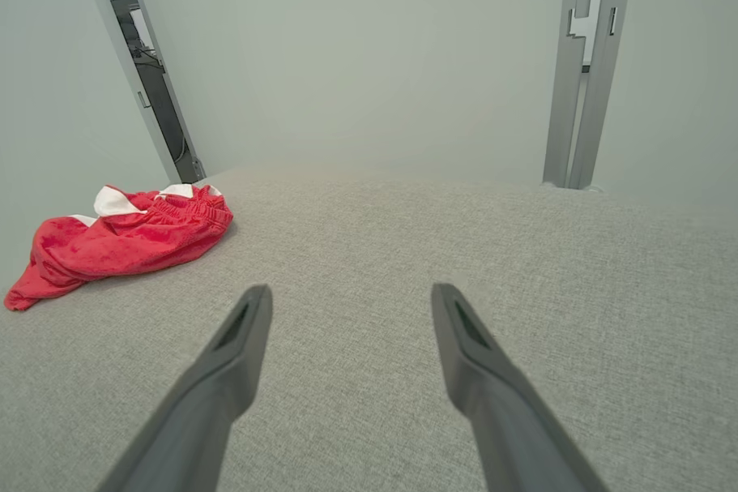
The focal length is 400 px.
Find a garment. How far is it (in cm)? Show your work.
Pixel: (121, 242)
Endpoints: (30, 257), (225, 201)
Size in pixels = √((225 - 30)² + (257 - 201)²) = 203 px
Actual size ≈ 20.2 cm
Distance = focal length × actual size / size in pixels = 400 × 20.2 / 203 = 39.8 cm
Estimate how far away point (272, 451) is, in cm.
21.5
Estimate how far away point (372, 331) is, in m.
0.27
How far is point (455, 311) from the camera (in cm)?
9.4
